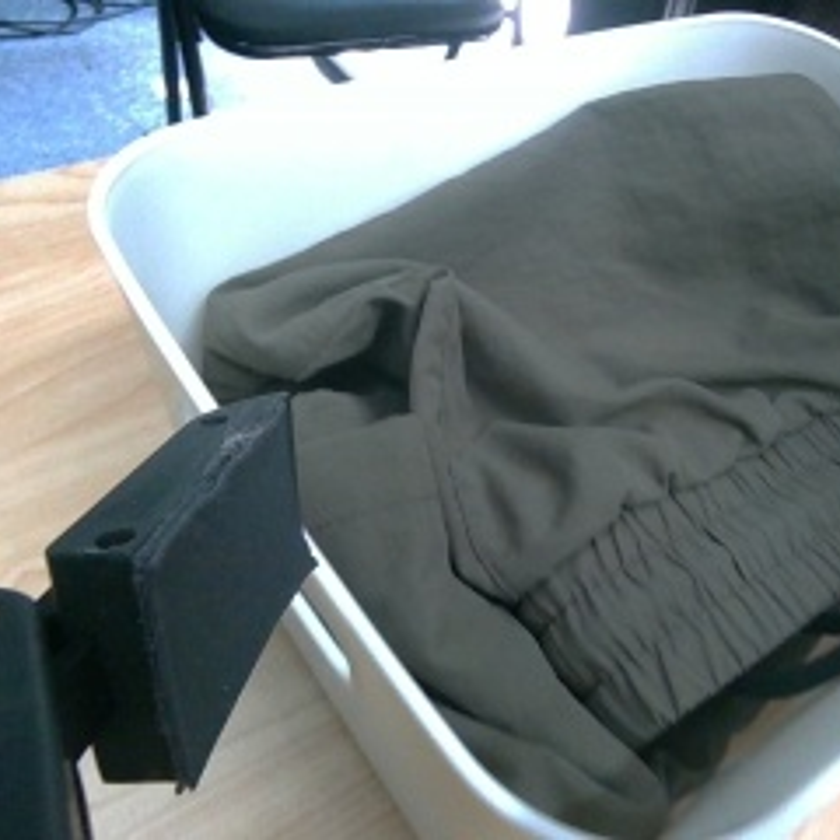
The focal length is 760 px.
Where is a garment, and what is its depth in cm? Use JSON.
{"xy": [649, 316], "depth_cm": 27.4}
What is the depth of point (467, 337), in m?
0.218
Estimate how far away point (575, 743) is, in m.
0.160
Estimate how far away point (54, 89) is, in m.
1.409
